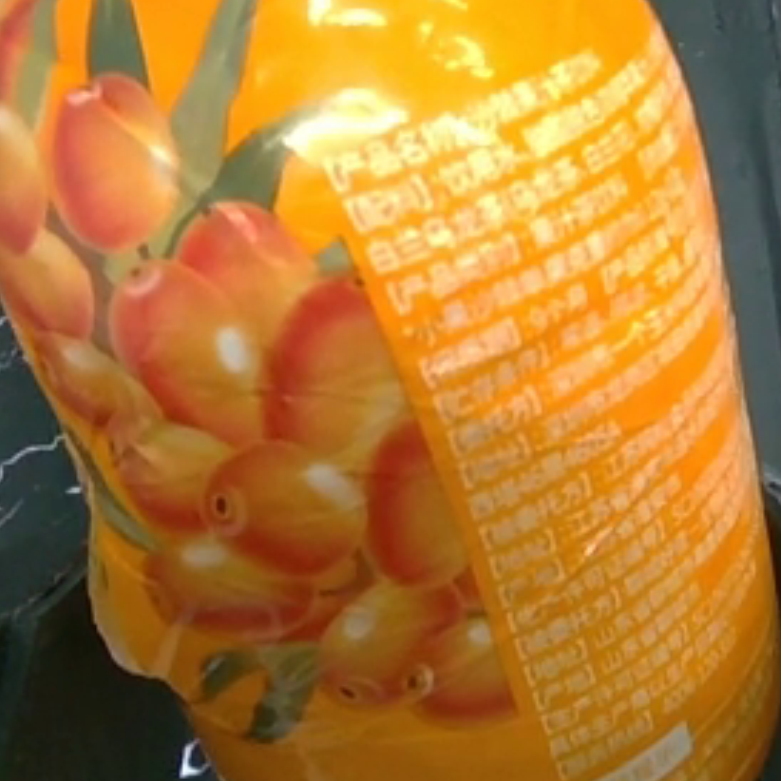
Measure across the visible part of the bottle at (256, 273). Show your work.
Physical span ≈ 5.7 cm
Edge pixels: (14, 333), (706, 164)
Span in pixels = √((706 − 14)² + (333 − 164)²) = 712 px
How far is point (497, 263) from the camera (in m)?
0.076
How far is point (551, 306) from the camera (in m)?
0.079
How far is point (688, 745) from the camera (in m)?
0.097
